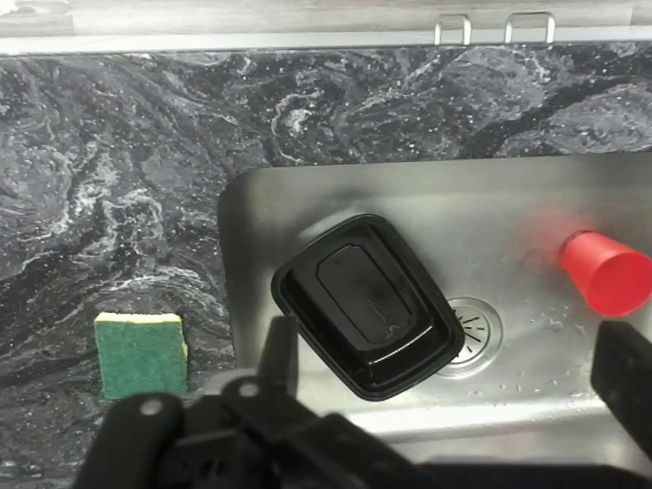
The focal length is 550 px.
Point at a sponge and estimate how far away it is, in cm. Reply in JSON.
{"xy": [140, 357], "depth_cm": 47.3}
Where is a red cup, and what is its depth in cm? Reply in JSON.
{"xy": [610, 276], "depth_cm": 56.0}
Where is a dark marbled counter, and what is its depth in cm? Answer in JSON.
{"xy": [12, 195], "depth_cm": 41.9}
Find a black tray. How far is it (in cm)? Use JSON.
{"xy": [367, 305], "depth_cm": 64.4}
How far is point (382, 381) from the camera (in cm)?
65.8
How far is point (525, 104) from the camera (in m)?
0.42
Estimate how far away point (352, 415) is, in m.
0.71
